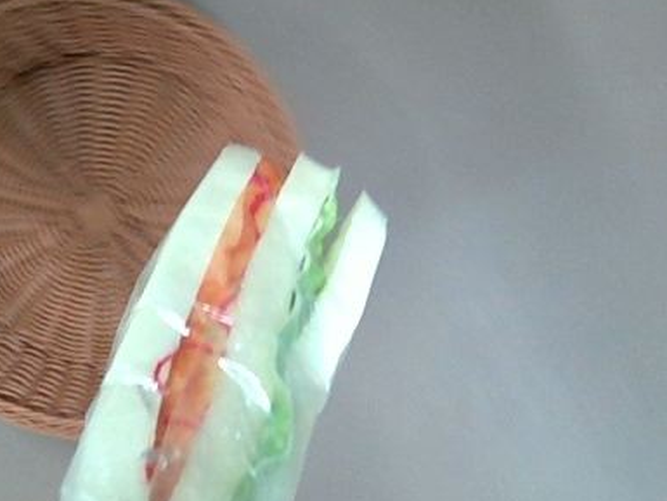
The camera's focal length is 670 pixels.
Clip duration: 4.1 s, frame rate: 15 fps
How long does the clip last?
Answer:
The clip lasts 4.1 s.
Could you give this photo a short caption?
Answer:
A wrapped sandwich in front of a round wicker basket on a grey surface.
camera to the spot at (196, 267) longer than camera to the empty basket seen at (26, 175)? (yes/no)
Answer:
No.
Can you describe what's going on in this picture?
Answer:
A sandwich in clear wrapping is seen close to the camera, with white bread, an orange-red filling and a green leafy layer. Behind it, a round brown woven basket sits on a plain grey surface, partly cut off by the left edge of the photo.
Give me the range from the camera to the sandwich seen at (227, 416).
Answer:
The depth at the sandwich seen at (227, 416) is 12.7 cm.
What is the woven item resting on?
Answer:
A plain grey surface
